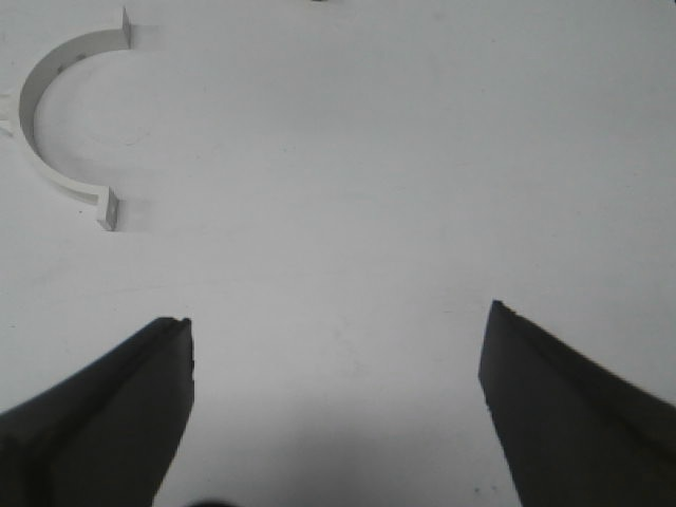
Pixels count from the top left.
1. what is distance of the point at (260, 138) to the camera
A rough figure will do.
~14 inches.
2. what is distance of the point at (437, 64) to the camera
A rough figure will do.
~15 inches.
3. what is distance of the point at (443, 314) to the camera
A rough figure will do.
~13 inches.
